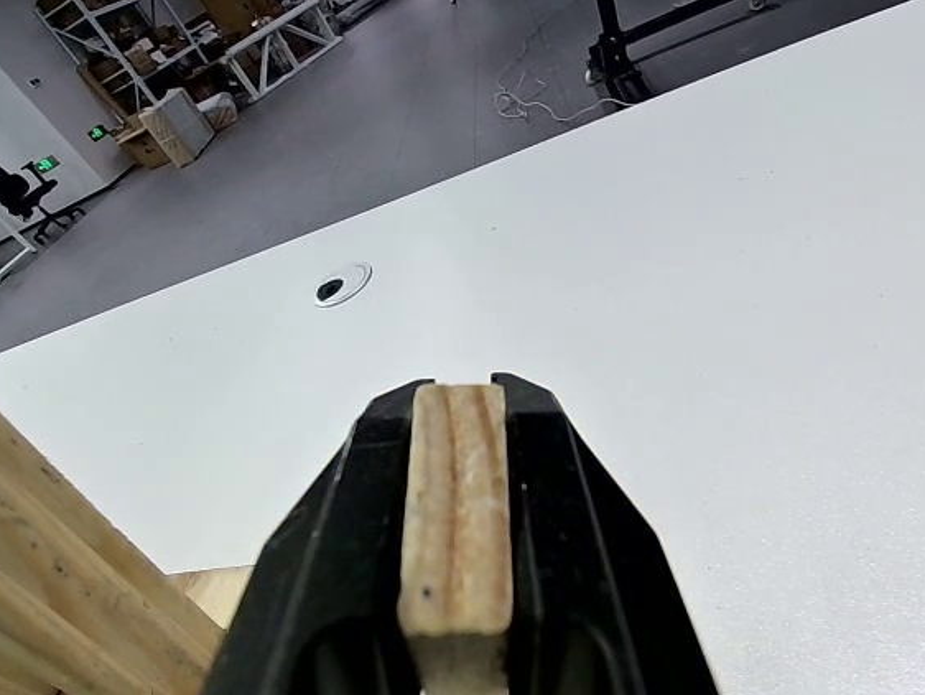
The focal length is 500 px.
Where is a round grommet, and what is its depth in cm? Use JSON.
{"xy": [336, 289], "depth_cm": 44.3}
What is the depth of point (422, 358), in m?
0.33
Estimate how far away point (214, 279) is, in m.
0.58
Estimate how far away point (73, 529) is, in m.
0.14
